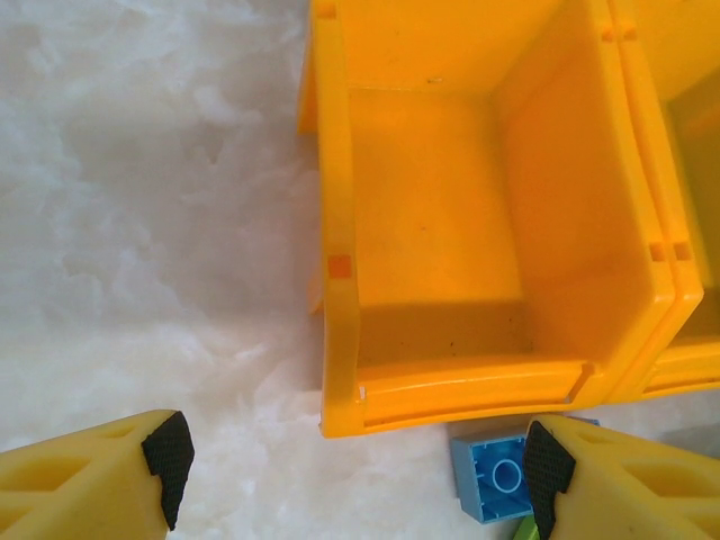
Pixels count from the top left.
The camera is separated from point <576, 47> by 7.2 inches.
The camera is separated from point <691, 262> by 6.0 inches.
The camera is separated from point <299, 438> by 7.6 inches.
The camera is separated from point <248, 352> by 7.8 inches.
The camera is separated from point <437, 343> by 8.3 inches.
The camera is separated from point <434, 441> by 8.0 inches.
